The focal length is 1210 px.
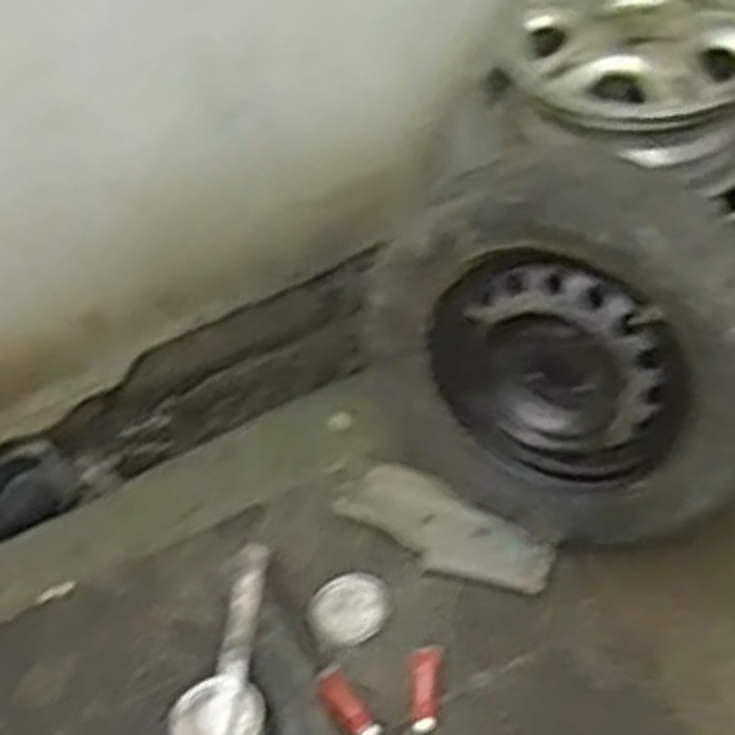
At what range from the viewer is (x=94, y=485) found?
213.1 centimetres

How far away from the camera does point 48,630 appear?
5.728ft

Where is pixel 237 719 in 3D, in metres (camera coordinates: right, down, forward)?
(-0.164, 0.444, 1.532)

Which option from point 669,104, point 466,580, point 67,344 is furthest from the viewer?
point 67,344

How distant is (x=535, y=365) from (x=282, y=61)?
57.7 centimetres

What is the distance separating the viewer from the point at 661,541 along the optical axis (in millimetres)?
1671

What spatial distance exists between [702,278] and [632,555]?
489 millimetres

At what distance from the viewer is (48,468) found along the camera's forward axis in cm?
207.6

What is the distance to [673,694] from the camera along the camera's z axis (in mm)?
1603

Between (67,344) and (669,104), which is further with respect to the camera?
(67,344)

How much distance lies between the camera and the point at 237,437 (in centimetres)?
193.2

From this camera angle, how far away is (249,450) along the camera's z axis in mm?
1903

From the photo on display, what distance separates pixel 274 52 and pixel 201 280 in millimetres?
411

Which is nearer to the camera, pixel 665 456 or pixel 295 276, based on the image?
pixel 665 456

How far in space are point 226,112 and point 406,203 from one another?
388mm

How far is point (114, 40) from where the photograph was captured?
163.1cm

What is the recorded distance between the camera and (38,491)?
6.868ft

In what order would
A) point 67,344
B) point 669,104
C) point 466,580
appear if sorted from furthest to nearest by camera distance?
point 67,344 > point 466,580 > point 669,104

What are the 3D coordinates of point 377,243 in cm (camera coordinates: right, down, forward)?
(1.8, -21.4, 209.6)

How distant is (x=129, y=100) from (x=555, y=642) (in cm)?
95.3

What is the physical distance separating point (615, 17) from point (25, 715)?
125.9cm

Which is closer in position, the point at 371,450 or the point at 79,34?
the point at 79,34

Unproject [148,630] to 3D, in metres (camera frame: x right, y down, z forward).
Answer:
(-0.311, 0.373, 1.731)
